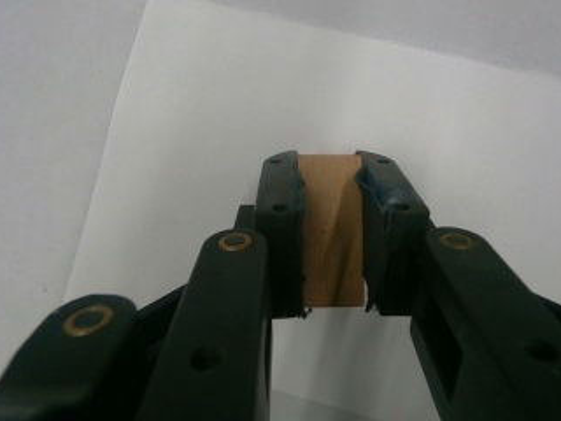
The picture puts the spot at pixel (295, 72) at a depth of 11.2 centimetres.
Between the spot at pixel (446, 356) and the spot at pixel (225, 28), the one that comes first in depth is the spot at pixel (446, 356).
Comparing the spot at pixel (290, 397) with the spot at pixel (414, 288), the nearer to the camera is the spot at pixel (414, 288).
distance from the spot at pixel (446, 356) to the small wooden block seen at (332, 230) is roughly 4.0 centimetres
